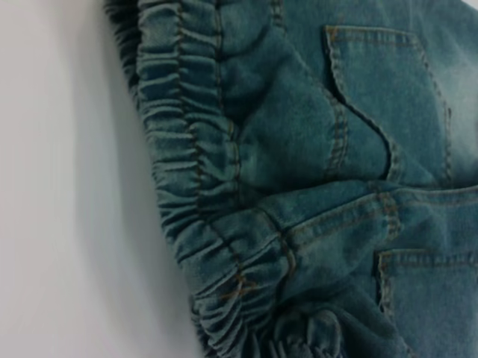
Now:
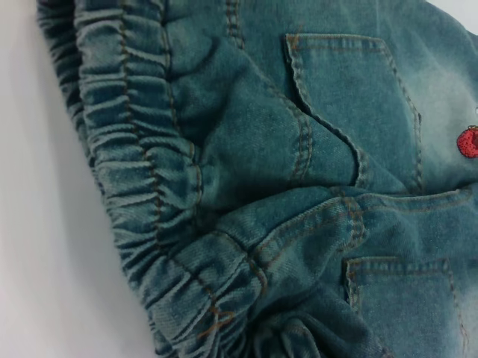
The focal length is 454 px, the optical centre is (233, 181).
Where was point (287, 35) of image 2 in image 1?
[327, 26]
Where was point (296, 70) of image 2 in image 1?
[334, 60]
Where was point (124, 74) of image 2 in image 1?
[177, 54]
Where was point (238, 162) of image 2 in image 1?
[277, 144]
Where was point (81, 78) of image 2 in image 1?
[138, 56]
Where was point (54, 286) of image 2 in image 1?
[109, 243]
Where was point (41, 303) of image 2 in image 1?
[98, 257]
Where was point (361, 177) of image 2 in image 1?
[393, 167]
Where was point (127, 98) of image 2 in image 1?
[178, 76]
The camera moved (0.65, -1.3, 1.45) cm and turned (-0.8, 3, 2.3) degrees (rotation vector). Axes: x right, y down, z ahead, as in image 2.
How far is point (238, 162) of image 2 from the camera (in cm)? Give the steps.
Match in image 1: (277, 144)
Lens distortion: small
With the camera's turn undone = (277, 144) rotated by (0.8, -3, -2.3) degrees = (252, 136)
Disparity in y = 136 - 162 = -26 px
Pixels from centre = 136 - 181 = -45 px
Depth = (focal length × move down - pixels from centre × move ahead) / disparity = (454 × (-1.3) - (-45) × 1.45) / (-26) = (-590.2 - (-65.25)) / (-26) = -524.95 / (-26) = 20.2 cm
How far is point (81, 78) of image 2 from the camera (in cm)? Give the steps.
Match in image 1: (138, 56)
Lens distortion: small
With the camera's turn undone = (138, 56) rotated by (0.8, -3, -2.3) degrees = (107, 52)
Disparity in x = 107 - 81 = 26 px
Pixels from centre = 107 - 233 = -126 px
Depth = (focal length × move right - pixels from centre × move ahead) / disparity = (454 × 0.65 - (-126) × 1.45) / 26 = (295.1 - (-182.7)) / 26 = 477.8 / 26 = 18.4 cm
